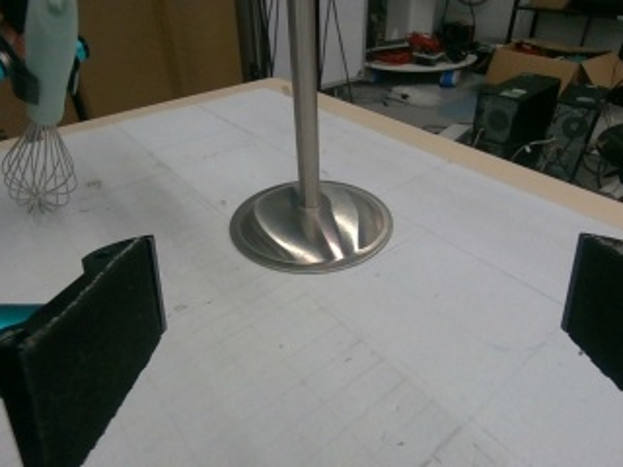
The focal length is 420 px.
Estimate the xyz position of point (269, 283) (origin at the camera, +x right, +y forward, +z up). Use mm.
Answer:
(-32, 327, -38)

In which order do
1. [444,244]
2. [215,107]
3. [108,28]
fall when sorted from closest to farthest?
[444,244] < [215,107] < [108,28]

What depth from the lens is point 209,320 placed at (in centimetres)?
29.7

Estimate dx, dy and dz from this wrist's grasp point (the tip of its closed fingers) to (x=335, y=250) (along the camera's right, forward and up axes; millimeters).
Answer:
(10, 235, -7)

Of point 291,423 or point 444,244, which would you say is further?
point 444,244

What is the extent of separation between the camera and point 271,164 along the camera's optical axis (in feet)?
1.62

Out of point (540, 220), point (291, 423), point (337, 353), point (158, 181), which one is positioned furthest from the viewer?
point (158, 181)

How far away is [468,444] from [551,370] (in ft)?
0.26

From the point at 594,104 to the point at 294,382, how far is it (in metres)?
1.74

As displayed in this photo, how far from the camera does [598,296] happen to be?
8.1 centimetres

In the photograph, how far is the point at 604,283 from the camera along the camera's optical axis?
0.08m

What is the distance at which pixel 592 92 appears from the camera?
64.39 inches

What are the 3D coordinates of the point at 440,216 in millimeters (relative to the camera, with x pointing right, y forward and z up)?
(121, 393, 15)

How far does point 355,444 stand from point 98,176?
41.3cm

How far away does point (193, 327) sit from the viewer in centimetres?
29.1

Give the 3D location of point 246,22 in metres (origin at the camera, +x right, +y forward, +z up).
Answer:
(-0.284, 1.839, 0.921)

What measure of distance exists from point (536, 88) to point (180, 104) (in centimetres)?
156.1

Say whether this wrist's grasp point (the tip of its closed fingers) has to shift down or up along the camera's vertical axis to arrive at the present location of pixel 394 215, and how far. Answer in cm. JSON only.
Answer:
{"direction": "up", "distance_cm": 2.4}

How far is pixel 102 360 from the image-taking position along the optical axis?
2.60 inches

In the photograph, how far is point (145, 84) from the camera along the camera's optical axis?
1775 millimetres

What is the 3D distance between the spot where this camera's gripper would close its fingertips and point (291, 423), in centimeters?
15.6

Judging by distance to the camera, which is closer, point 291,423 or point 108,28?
point 291,423

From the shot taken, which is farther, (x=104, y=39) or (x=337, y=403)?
(x=104, y=39)

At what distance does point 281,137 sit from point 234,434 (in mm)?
406

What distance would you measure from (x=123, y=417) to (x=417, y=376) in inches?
6.72

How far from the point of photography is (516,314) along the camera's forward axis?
0.29 meters

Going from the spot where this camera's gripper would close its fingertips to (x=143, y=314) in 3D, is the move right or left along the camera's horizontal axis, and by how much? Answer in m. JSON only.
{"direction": "left", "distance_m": 0.042}
